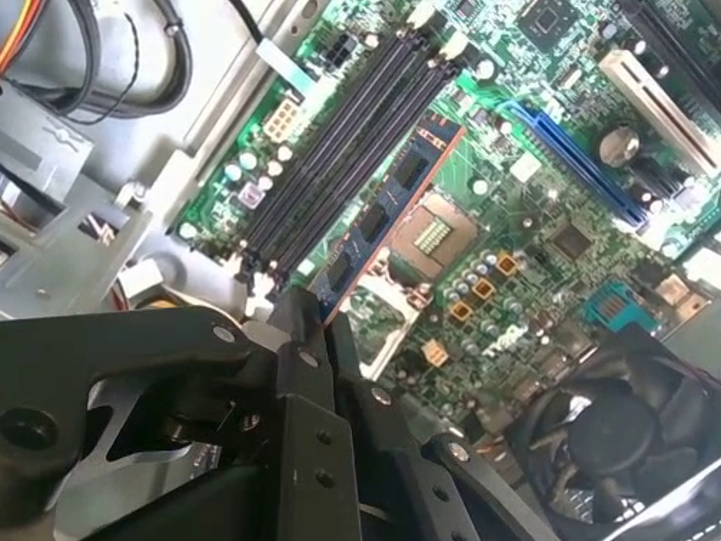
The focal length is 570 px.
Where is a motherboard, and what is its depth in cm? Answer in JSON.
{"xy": [489, 178], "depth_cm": 30.5}
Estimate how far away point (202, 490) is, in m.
0.079
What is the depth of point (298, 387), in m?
0.106
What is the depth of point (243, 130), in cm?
28.8
